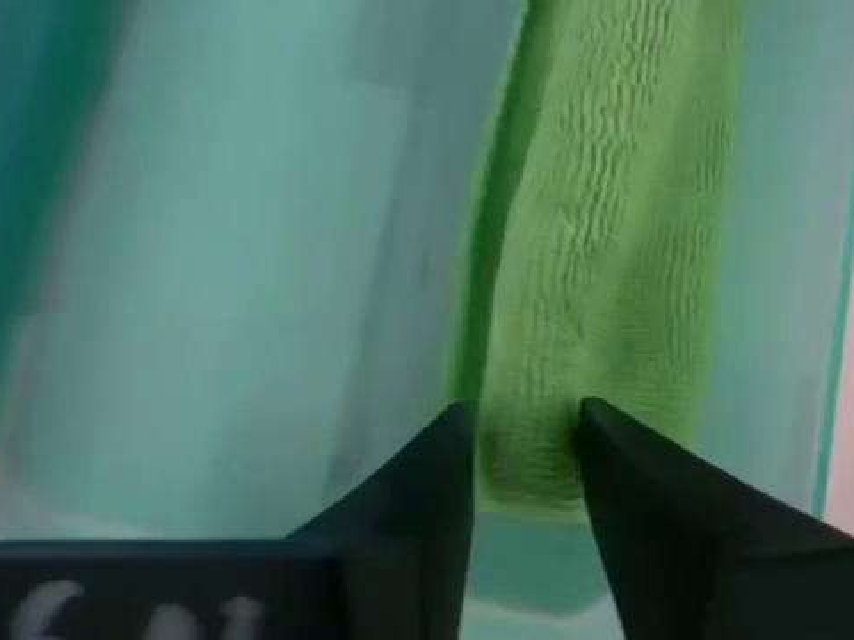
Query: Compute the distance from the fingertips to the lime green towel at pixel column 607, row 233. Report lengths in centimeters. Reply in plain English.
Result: My estimate: 4.2 cm.
